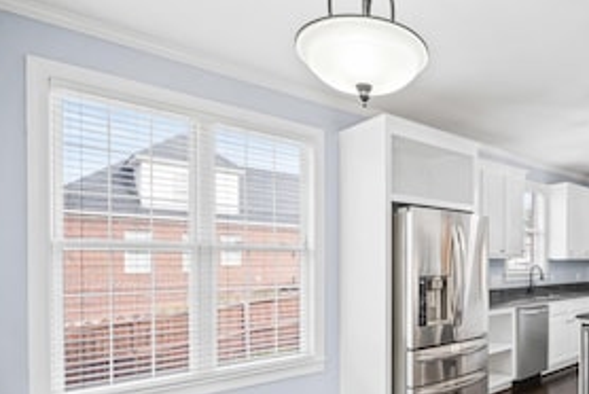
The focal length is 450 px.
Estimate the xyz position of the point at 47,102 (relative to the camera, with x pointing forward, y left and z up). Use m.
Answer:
(3.20, 1.23, 0.46)

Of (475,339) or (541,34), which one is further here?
(475,339)

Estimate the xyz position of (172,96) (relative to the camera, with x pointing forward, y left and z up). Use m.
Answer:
(3.51, 0.67, 0.61)

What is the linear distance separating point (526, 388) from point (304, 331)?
2.51m

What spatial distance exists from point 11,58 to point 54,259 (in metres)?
1.09

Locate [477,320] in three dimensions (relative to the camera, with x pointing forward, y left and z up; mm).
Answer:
(3584, -1599, -1082)

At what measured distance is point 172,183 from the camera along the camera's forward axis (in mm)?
3490

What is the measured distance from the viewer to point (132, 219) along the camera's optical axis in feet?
11.0

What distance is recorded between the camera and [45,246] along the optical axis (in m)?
3.09

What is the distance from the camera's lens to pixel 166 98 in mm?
3494

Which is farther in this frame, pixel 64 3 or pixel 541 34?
pixel 64 3

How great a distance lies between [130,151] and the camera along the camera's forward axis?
340 centimetres

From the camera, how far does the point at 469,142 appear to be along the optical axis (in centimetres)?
382

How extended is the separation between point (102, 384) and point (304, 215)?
1753 millimetres

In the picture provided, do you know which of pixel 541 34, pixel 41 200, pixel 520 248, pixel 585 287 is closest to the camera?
pixel 541 34

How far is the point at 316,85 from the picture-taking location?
3.88m

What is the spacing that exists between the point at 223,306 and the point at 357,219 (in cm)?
119

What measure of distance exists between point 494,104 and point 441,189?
0.91 metres

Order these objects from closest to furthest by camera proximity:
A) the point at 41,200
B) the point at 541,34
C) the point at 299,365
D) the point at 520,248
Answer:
the point at 541,34 < the point at 41,200 < the point at 299,365 < the point at 520,248

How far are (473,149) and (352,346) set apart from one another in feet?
6.61

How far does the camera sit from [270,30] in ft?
10.3

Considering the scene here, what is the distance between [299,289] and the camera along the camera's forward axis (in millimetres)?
3846

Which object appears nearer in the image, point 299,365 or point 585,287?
point 299,365
